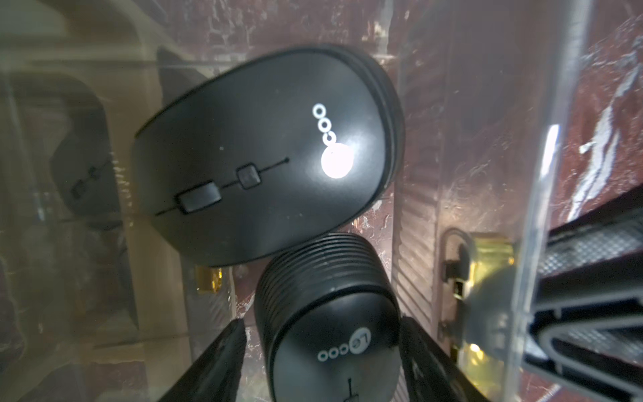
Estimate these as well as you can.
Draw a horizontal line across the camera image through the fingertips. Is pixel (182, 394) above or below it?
below
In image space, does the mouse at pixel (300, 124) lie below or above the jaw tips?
above
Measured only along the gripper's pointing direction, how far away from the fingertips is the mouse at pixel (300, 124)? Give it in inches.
0.5 inches
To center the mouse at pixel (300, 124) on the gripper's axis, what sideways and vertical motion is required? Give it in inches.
0.3 inches left / 3.0 inches up
